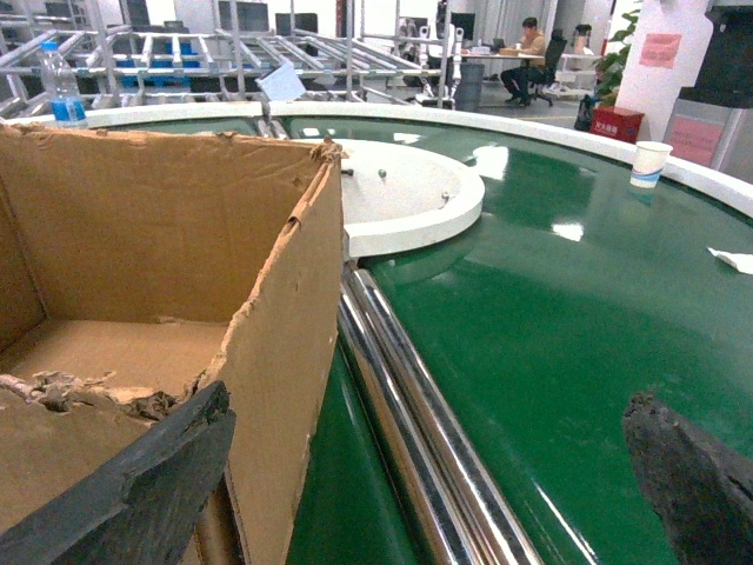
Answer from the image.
Q1. Would you say the box at <171, 264> is left or right of the gripper?
A1. Left

Q2. How far does the arm still need to advance before the fingertips are even with the box at <171, 264>?
A2. 33.0 cm

